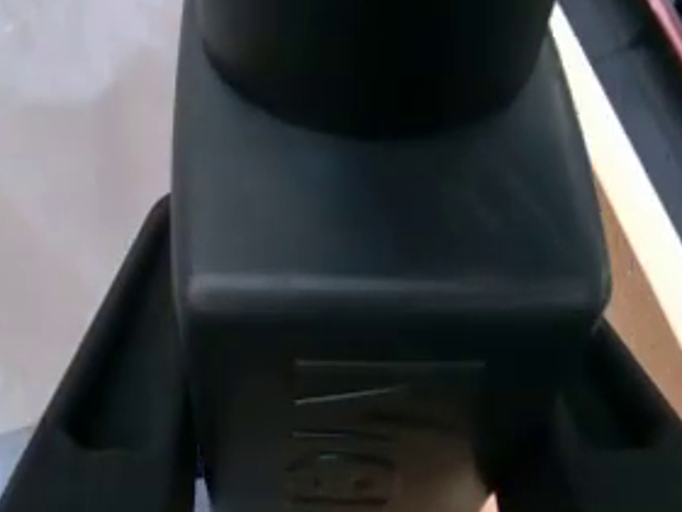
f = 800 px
Say the depth of point 532,264. [m] No need to be exact. 0.07
What's the camera depth reading for point 105,349 in m? No need to be exact. 0.09
Tell me how far into the scene point 515,103 sits, measured from the camera. [m] No need to be exact. 0.07
Check: point 500,269 nearer than 0.033 metres to camera? No.
For the log: distance between point 281,444 and point 500,269 in m? No need to be exact. 0.03
Find the distance between point 505,420 and point 266,369. [m] No need to be exact. 0.03
